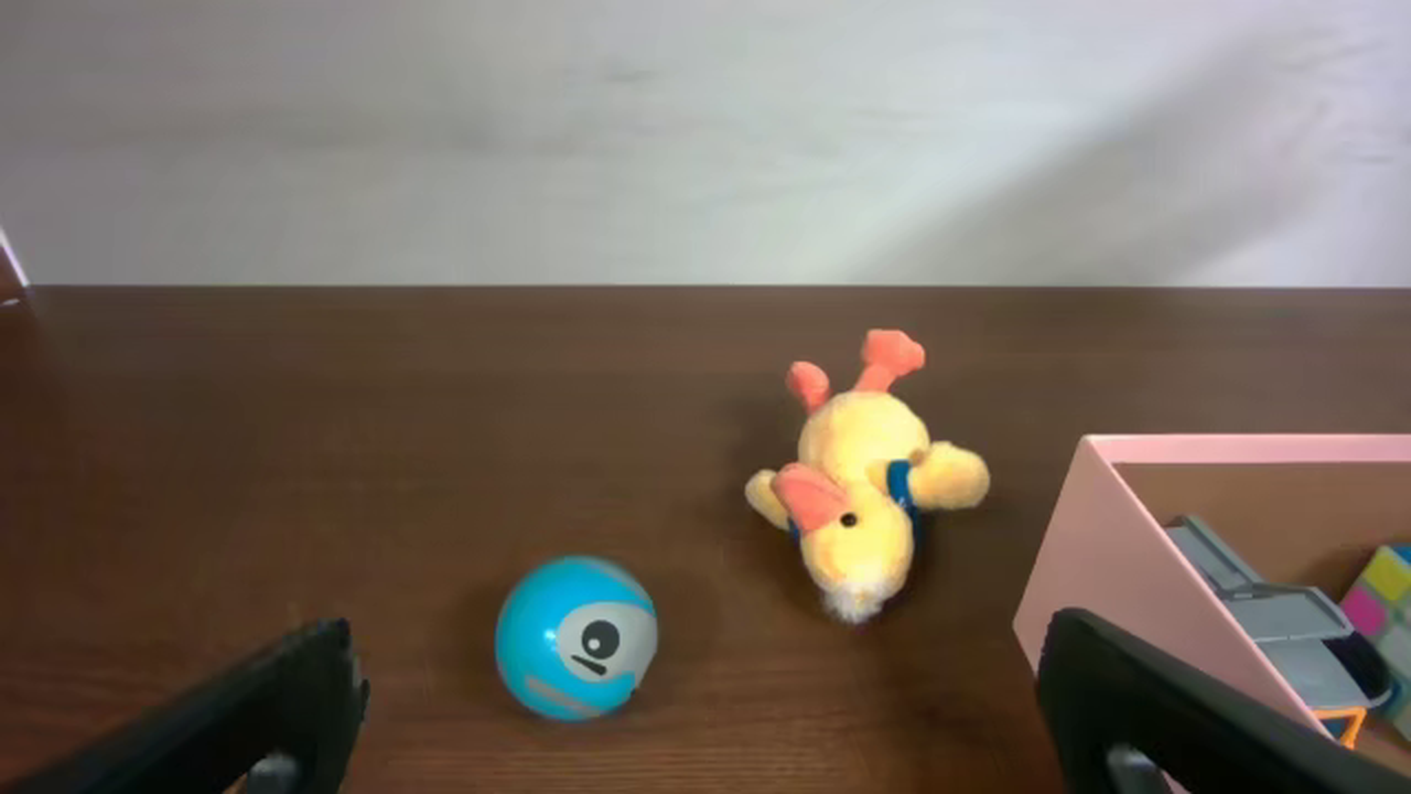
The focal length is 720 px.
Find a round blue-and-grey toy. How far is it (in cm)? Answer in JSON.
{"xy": [576, 631], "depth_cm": 24.2}
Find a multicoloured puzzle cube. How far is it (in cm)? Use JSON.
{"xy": [1379, 596], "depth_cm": 27.9}
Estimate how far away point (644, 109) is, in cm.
55.3
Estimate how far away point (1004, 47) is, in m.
0.536
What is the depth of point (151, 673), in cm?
28.8
